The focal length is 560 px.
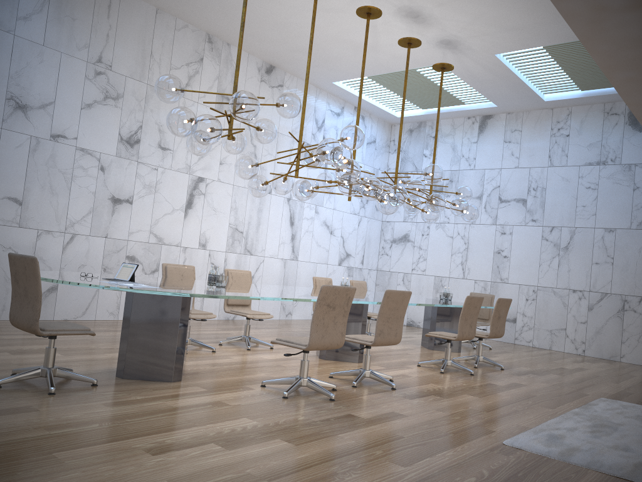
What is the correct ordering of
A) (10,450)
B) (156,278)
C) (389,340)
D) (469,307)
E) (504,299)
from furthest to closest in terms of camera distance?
(504,299) → (469,307) → (156,278) → (389,340) → (10,450)

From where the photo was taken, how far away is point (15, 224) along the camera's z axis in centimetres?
743

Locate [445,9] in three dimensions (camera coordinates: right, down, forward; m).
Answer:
(1.78, -3.31, 7.94)

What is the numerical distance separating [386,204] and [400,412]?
2.77 meters

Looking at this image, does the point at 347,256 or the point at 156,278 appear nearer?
the point at 156,278

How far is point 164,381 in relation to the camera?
4.86 meters

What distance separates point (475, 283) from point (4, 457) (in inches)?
425

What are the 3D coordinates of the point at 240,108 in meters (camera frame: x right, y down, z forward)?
(-0.72, -1.18, 4.96)

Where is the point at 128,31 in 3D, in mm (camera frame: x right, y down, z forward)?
(-2962, -3212, 8541)

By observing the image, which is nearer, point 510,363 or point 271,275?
point 510,363

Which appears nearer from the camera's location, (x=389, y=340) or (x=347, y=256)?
(x=389, y=340)

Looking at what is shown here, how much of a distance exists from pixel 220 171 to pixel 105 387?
20.1ft

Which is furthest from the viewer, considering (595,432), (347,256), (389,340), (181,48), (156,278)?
(347,256)

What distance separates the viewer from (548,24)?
808 cm

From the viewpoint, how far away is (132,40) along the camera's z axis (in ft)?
28.2

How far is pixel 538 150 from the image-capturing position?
38.7 feet

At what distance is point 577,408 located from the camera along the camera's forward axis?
5.55 metres

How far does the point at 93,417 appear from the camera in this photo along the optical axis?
3.63 m

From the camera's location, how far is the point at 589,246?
35.9 feet

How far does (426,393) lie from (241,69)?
23.5 ft

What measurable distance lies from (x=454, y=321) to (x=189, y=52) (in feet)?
20.8

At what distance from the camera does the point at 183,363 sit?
4959mm

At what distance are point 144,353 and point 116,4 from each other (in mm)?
5972
